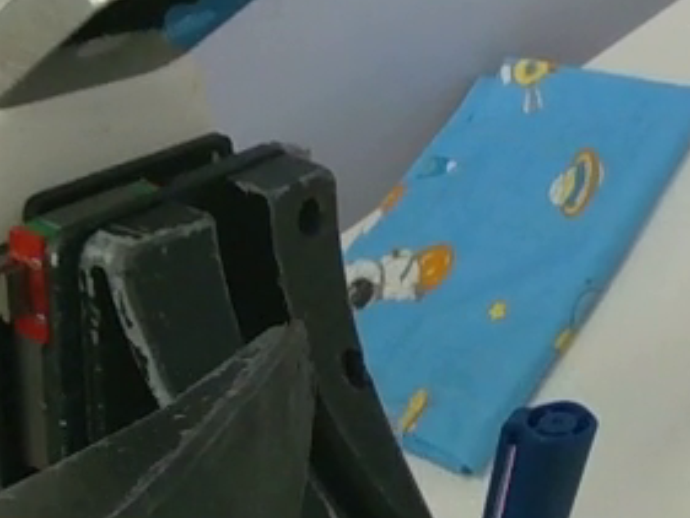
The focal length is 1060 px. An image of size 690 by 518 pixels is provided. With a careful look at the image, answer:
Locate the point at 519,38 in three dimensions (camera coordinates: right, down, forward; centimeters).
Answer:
(12.8, -16.1, 75.8)

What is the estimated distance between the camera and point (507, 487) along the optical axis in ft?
0.57

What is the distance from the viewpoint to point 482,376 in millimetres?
571

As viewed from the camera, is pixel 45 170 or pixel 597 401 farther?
pixel 597 401

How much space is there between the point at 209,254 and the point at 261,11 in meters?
0.52

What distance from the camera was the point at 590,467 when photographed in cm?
51.7

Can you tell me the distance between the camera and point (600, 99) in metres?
0.67

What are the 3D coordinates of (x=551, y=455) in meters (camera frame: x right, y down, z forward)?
(0.033, 0.031, 0.166)

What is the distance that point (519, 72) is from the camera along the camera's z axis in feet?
2.37

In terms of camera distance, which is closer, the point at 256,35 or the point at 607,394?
the point at 607,394

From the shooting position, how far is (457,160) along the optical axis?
69.8 centimetres

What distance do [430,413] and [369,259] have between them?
0.14 m

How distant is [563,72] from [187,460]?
642 millimetres

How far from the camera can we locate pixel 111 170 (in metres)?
0.20

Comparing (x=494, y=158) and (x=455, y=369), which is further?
(x=494, y=158)

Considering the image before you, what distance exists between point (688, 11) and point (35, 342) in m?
0.61

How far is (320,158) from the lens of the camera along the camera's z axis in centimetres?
75.6

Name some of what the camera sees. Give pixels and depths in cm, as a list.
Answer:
- blue patterned card [521, 249]: 61.7 cm
